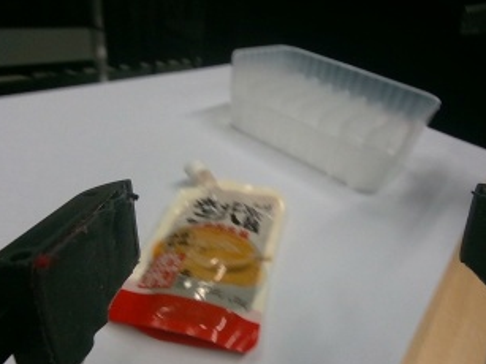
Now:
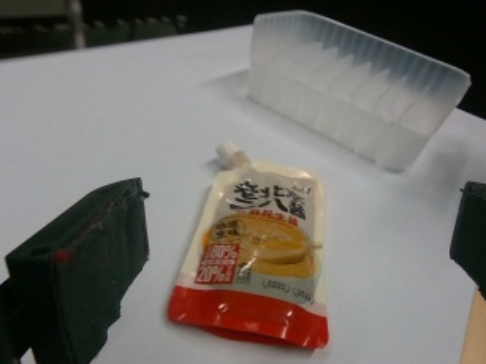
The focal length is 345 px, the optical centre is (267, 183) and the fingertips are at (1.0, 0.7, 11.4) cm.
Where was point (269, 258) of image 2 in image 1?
[211, 266]
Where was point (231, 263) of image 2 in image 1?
[174, 270]
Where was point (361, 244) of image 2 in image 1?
[316, 258]
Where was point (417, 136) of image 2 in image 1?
[388, 158]
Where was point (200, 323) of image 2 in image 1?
[135, 324]
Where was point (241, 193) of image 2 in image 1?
[201, 208]
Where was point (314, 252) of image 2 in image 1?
[261, 263]
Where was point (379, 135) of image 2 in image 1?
[349, 157]
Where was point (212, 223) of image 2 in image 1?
[166, 235]
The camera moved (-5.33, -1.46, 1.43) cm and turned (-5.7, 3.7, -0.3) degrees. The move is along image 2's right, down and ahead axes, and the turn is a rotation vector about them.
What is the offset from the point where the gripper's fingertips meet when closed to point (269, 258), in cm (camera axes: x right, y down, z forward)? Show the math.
In image 1: (211, 266)
Lens distortion: small
Without the rotation = (211, 266) rotated by (5.7, -3.7, 0.3) degrees = (189, 231)
Parallax in x = 189 - 269 = -80 px
Pixels from centre = 189 - 267 = -78 px
Depth = (focal length * move right - pixels from centre * move ahead) / parallax = (345 * (-5.33) - (-78) * 1.43) / (-80) = (-1838.85 - (-111.54)) / (-80) = -1727.31 / (-80) = 21.6 cm
Right of the camera = (x - centre x) * depth / focal length = (269 - 267) * 21.6 / 345 = 0.1 cm
Down from the camera = (y - centre y) * depth / focal length = (258 - 183) * 21.6 / 345 = 4.7 cm
From the fingertips = (right, down, depth) - fingertips = (0.1, 4.7, 21.6) - (1.0, 0.7, 11.4) = (-0.9, 4.0, 10.2) cm
Between the fingers? no
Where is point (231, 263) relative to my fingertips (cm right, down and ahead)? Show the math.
In image 1: (174, 270)
Lens distortion: small
Without the rotation = (174, 270) rotated by (5.7, -3.7, 0.3) degrees = (151, 235)
Parallax in x = 151 - 231 = -80 px
Pixels from centre = 151 - 267 = -116 px
Depth = (focal length * move right - pixels from centre * move ahead) / parallax = (345 * (-5.33) - (-116) * 1.43) / (-80) = (-1838.85 - (-165.88)) / (-80) = -1672.97 / (-80) = 20.9 cm
Right of the camera = (x - centre x) * depth / focal length = (231 - 267) * 20.9 / 345 = -2.2 cm
Down from the camera = (y - centre y) * depth / focal length = (263 - 183) * 20.9 / 345 = 4.8 cm
From the fingertips = (right, down, depth) - fingertips = (-2.2, 4.8, 20.9) - (1.0, 0.7, 11.4) = (-3.2, 4.1, 9.5) cm
Between the fingers? no
